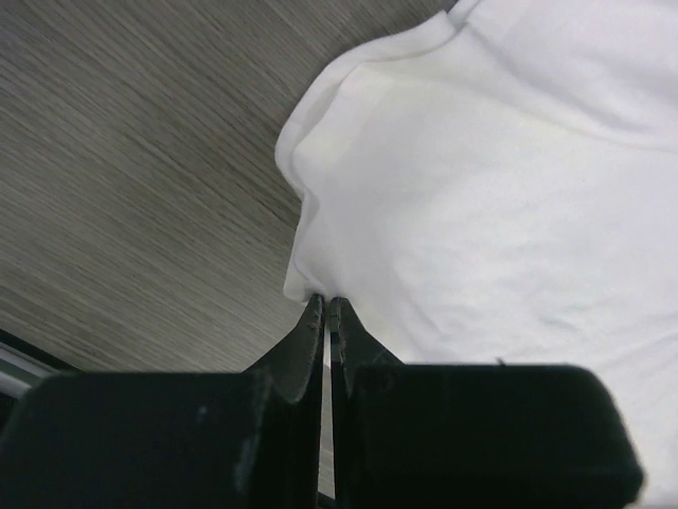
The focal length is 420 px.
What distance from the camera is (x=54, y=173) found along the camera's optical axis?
0.608 ft

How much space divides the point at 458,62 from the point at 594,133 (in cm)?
9.4

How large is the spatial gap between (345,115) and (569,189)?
5.35 inches

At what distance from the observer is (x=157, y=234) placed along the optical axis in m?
0.203

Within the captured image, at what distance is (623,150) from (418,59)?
0.449ft

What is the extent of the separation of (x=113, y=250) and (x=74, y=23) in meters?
0.098

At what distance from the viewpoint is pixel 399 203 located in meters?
0.220

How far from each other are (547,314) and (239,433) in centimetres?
27.2

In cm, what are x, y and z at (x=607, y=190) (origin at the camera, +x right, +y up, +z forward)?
(15.8, 3.9, 24.3)

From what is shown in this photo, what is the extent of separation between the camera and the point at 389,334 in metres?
0.253

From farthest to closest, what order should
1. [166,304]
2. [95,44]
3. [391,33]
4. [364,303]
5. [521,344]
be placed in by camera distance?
[521,344]
[364,303]
[166,304]
[391,33]
[95,44]

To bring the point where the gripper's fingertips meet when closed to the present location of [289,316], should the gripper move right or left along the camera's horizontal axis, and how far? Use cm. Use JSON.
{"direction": "left", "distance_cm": 2.5}

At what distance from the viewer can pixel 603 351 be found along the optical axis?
0.283m

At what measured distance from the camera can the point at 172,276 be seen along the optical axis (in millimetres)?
211

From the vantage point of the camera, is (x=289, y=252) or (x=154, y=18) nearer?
(x=154, y=18)

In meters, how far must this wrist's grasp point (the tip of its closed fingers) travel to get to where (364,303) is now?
0.094

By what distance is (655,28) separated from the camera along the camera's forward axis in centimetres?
21.9

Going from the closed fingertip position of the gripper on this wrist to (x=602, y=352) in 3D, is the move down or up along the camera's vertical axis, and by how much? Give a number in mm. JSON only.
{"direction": "down", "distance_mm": 48}

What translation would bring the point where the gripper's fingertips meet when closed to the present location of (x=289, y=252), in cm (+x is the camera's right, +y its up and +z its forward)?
(-2.3, 2.0, 7.0)

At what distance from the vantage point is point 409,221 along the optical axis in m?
0.224

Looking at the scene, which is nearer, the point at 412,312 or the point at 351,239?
the point at 351,239

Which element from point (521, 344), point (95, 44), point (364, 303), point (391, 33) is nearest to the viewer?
point (95, 44)

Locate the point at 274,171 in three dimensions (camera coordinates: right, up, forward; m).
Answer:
(-0.032, 0.042, 0.204)

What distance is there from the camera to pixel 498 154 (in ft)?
0.715

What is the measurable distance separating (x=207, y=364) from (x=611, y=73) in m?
0.272

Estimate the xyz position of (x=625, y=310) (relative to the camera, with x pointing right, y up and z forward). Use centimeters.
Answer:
(19.2, -3.6, 27.6)

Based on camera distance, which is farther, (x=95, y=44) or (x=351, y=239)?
(x=351, y=239)
